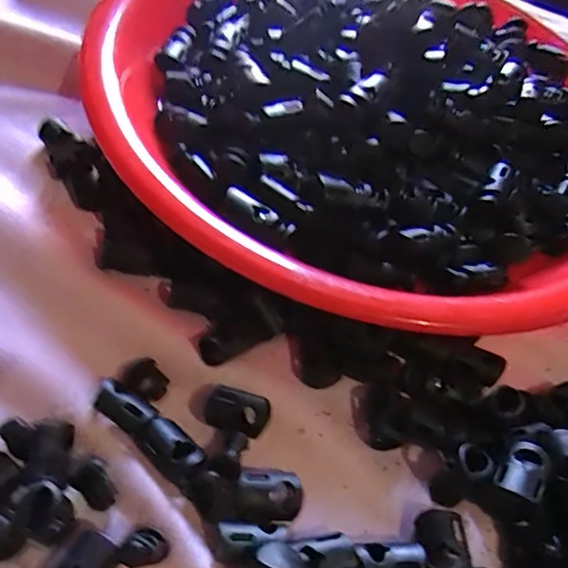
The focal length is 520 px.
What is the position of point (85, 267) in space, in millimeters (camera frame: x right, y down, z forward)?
(-75, -5, 197)

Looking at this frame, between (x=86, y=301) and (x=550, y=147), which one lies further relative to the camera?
(x=550, y=147)

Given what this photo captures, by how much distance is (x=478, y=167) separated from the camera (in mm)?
229

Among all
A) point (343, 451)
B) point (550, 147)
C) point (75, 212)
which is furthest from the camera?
point (550, 147)

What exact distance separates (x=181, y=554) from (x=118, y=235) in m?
0.125

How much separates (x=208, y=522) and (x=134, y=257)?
104mm

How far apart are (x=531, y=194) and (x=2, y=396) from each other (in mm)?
221

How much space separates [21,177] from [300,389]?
0.152 meters

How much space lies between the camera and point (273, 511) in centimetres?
14.6

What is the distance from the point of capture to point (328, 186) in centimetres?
19.0

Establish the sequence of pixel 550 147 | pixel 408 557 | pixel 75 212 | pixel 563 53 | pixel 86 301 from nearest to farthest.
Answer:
pixel 408 557 → pixel 86 301 → pixel 75 212 → pixel 550 147 → pixel 563 53

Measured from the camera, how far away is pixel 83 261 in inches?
7.83

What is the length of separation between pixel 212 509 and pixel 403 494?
6.1 centimetres

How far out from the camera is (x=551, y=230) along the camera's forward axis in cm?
22.7

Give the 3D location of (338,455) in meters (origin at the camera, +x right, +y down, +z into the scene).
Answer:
(0.018, 0.057, 0.164)

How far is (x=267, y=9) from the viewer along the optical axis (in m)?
0.269

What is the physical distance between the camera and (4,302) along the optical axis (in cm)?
18.4

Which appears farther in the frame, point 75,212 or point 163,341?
point 75,212

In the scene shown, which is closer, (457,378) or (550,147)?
(457,378)

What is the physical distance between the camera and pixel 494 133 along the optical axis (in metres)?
0.232

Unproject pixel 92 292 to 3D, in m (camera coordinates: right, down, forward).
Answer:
(-0.071, 0.004, 0.191)

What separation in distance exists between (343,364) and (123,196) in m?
0.113

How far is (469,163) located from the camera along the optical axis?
229 mm
